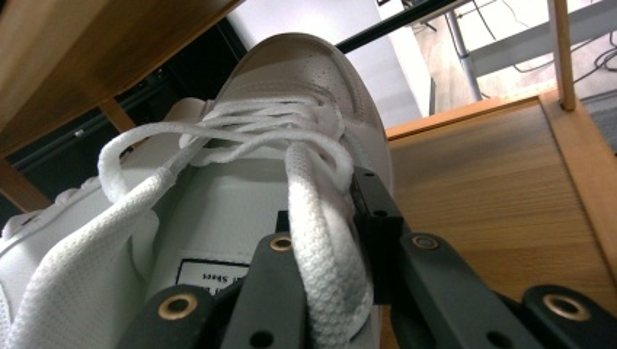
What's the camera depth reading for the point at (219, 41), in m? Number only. 1.673
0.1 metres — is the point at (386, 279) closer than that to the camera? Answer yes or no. yes
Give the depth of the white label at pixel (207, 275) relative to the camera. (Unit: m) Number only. 0.104
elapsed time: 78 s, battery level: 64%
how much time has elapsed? 78 seconds
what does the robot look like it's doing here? it seems to be handling the lace of a white sneaker with its gripper.
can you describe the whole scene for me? a close-up view shows white shoes with laces, with a black gripper at the bottom of the frame. there are wooden panels around them that look like shelving. in the background you can see a light floor with some dark cables.
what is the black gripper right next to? a thick white shoelace
